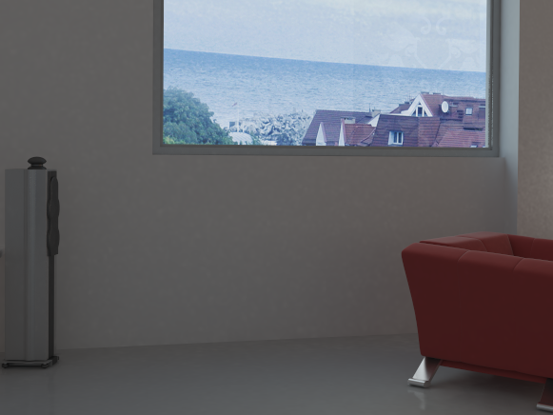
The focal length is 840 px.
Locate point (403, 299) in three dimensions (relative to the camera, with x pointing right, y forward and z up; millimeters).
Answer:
(859, 5703, -622)

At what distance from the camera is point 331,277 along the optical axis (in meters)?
5.61

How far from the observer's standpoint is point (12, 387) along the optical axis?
4479 mm

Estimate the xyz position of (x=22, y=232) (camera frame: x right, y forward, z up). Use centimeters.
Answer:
(-141, 484, -14)

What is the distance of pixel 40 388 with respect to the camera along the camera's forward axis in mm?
4453

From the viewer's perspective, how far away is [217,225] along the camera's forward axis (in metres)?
5.46

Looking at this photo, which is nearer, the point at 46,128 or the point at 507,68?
the point at 46,128

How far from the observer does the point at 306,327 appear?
220 inches

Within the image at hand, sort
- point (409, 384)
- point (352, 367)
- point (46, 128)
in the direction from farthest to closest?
point (46, 128), point (352, 367), point (409, 384)

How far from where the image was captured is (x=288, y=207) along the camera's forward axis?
5.53 meters

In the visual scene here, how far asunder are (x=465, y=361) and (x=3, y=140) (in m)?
3.01

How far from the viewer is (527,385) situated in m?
4.41

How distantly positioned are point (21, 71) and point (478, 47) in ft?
9.97

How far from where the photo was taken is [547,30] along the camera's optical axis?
5.56 m

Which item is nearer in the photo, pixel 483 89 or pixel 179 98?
pixel 179 98

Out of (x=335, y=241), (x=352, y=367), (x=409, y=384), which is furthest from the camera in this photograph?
(x=335, y=241)

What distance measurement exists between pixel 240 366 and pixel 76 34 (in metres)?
2.24

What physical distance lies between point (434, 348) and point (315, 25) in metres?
2.36

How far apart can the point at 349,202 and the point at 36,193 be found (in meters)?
1.98

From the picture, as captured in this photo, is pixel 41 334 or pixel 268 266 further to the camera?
pixel 268 266

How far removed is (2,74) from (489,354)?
3.27m

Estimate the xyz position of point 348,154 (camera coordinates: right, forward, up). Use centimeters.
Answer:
(49, 568, 36)

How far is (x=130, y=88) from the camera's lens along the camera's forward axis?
531 cm
